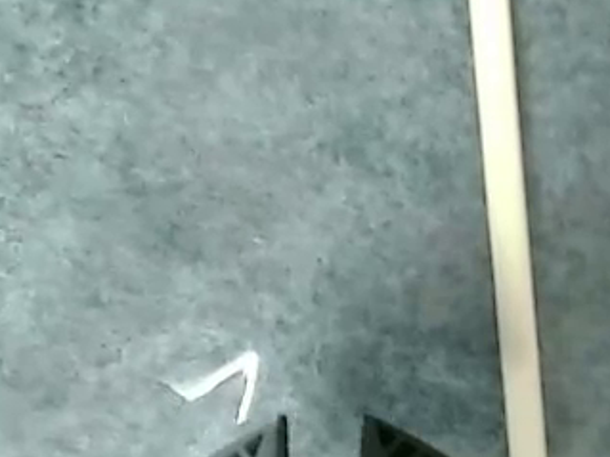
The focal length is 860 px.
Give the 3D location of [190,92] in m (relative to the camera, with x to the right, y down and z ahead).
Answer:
(-0.017, -0.020, 0.135)

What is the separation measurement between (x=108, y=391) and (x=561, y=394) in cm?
7.3

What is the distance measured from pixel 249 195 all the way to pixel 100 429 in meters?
0.05

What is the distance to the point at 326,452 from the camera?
138mm

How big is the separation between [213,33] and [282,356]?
5.1cm

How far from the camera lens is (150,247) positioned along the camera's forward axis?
13.8 cm

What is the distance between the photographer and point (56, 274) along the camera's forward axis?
140 mm

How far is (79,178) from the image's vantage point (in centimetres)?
13.8

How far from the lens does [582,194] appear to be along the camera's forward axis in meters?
0.13

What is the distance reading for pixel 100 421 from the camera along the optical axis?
14.1cm

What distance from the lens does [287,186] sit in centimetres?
13.5

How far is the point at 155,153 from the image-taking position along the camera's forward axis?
0.14 metres

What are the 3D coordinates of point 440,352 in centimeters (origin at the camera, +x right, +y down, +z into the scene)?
(2.1, 2.0, 13.5)

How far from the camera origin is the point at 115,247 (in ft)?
0.45

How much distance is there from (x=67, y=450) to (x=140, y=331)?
0.02m

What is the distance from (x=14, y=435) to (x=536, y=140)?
96mm

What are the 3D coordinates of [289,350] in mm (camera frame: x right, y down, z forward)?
(-2, 20, 137)
